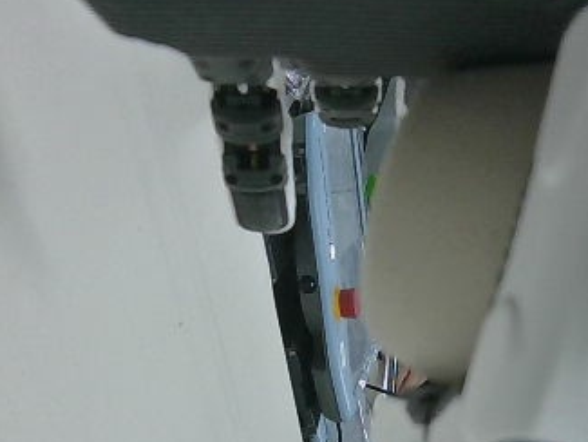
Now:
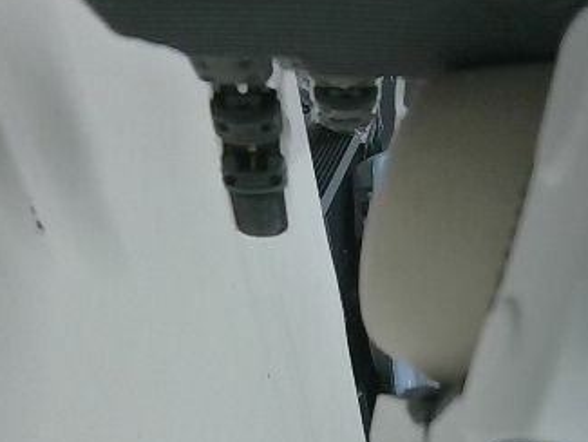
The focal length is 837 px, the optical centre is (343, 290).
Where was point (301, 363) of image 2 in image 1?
[218, 311]
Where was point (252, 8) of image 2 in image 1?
on the gripper
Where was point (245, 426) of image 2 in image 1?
[148, 370]
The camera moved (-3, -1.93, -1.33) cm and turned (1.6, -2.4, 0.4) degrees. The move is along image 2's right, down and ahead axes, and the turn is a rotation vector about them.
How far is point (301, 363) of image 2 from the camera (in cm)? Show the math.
In image 1: (218, 311)
Lens distortion: small
With the camera's turn undone = (218, 311) rotated by (-1.6, 2.4, -0.4) degrees = (254, 335)
Parallax in x = 254 - 301 = -47 px
Pixels from centre = 254 - 343 = -89 px
Depth = (focal length * move right - pixels from centre * move ahead) / parallax = (837 * (-3) - (-89) * (-1.33)) / (-47) = (-2511 - 118.37) / (-47) = -2629.37 / (-47) = 55.9 cm
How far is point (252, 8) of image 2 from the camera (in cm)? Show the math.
In image 1: it moves with the camera, so can't triangulate
Depth by eye: about 8.9 cm
